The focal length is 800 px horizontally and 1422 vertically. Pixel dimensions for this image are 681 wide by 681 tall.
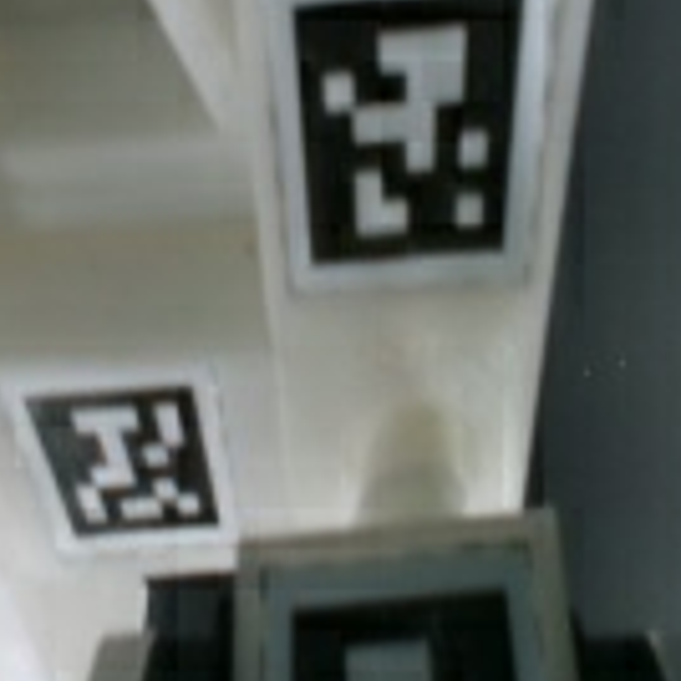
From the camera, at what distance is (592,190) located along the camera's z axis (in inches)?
9.00

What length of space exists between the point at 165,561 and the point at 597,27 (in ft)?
0.45

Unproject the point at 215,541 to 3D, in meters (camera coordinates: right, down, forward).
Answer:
(-0.017, 0.016, 0.112)

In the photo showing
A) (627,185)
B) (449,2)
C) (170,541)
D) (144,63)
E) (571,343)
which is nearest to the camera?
(449,2)

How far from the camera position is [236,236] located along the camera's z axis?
3.67 inches

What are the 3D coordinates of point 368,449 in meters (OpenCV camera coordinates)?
(0.004, 0.008, 0.101)

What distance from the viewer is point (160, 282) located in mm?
93

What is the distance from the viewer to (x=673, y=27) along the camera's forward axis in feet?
0.66

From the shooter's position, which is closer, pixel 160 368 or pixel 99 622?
pixel 160 368

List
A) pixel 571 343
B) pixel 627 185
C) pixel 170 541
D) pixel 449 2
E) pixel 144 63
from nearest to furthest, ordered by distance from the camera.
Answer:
pixel 449 2 → pixel 144 63 → pixel 170 541 → pixel 627 185 → pixel 571 343

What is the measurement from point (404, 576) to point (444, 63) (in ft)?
0.09

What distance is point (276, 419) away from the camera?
0.10m

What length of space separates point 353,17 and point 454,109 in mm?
12

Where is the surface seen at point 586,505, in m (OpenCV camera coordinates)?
(0.097, 0.036, 0.318)

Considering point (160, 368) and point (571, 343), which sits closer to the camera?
point (160, 368)

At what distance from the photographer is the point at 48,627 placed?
0.12m

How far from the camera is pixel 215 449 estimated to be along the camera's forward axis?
10.1 cm

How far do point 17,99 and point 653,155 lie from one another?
0.18m

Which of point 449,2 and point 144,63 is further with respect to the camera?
point 144,63

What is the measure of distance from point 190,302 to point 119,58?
18mm

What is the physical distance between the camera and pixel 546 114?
76mm

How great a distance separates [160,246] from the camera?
0.09 m
